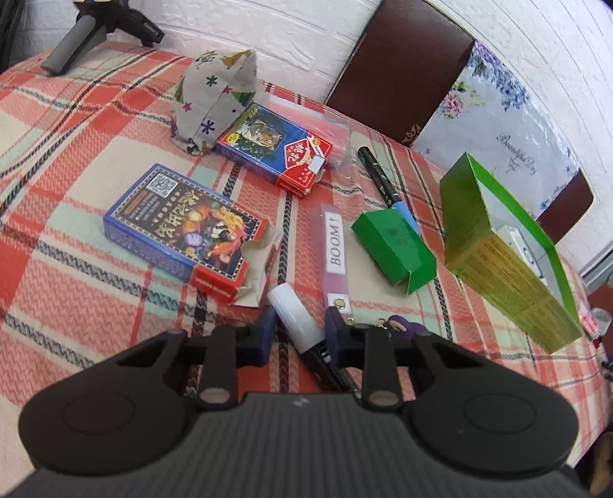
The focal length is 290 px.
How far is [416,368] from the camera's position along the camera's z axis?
0.265ft

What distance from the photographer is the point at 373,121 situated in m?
0.443

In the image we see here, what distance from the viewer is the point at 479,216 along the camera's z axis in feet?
0.821

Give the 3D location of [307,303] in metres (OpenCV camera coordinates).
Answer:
(0.006, 0.036, 0.177)

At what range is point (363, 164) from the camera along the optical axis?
32.2cm

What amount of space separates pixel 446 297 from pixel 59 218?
0.309 m

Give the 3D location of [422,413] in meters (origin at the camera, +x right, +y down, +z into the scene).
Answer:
(0.028, 0.038, 0.052)

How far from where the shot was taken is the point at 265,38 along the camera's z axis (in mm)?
358

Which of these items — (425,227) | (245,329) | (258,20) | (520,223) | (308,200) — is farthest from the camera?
(520,223)

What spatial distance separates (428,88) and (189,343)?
488 mm

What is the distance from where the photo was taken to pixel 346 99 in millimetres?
421

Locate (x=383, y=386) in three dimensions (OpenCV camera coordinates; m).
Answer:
(0.021, 0.035, 0.063)

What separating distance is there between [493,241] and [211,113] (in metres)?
0.272

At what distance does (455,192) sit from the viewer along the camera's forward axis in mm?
333

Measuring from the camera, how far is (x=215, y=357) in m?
0.076

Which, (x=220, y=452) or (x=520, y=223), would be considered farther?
(x=520, y=223)

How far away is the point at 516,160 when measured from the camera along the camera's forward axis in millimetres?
459

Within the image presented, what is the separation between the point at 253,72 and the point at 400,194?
0.704ft

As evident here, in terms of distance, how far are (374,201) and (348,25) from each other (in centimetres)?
29.8

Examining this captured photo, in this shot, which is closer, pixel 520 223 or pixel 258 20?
pixel 258 20

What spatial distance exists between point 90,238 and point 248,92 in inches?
6.09

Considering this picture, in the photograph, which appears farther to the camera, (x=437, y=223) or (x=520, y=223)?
(x=520, y=223)

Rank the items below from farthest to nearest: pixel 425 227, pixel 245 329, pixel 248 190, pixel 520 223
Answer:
1. pixel 520 223
2. pixel 425 227
3. pixel 248 190
4. pixel 245 329
